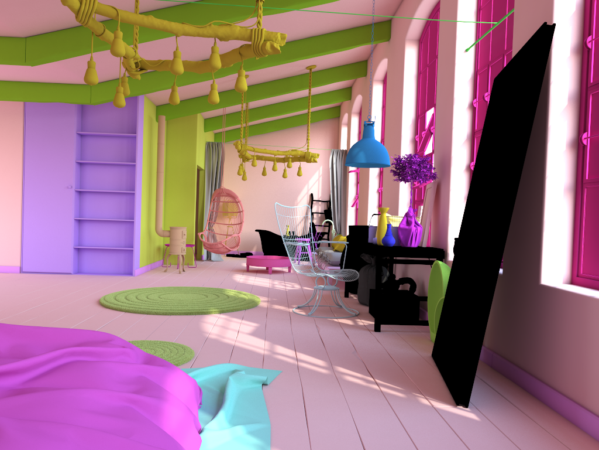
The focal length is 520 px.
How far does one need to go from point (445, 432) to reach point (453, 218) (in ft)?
9.02

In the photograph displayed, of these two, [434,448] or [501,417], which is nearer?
[434,448]

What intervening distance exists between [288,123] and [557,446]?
12.2 m

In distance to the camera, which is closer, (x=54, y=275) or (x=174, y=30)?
(x=174, y=30)

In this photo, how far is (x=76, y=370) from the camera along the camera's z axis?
217 centimetres

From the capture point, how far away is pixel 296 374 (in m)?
3.53

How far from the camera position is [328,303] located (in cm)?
652

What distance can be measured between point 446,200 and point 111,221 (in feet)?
19.4

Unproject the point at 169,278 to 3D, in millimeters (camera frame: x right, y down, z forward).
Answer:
(-2153, 777, 8583)

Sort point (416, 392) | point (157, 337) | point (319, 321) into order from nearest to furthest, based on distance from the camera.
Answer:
point (416, 392) → point (157, 337) → point (319, 321)

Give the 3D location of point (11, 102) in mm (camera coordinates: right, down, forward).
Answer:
(-4686, -2091, 8437)

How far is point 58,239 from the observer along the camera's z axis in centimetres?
851

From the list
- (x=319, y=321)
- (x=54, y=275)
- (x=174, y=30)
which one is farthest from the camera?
(x=54, y=275)

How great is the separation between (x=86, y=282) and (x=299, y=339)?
4500mm

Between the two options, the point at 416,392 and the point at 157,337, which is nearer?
the point at 416,392

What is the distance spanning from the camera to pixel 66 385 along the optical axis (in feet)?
6.83

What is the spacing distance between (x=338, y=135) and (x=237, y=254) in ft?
13.9

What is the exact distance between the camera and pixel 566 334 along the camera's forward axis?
9.67ft

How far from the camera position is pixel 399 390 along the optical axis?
327 cm

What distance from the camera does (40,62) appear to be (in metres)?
5.79

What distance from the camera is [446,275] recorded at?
4442mm

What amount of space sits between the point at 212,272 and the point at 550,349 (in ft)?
23.9

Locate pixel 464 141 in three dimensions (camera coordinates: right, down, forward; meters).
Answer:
(1.60, -0.86, 5.01)
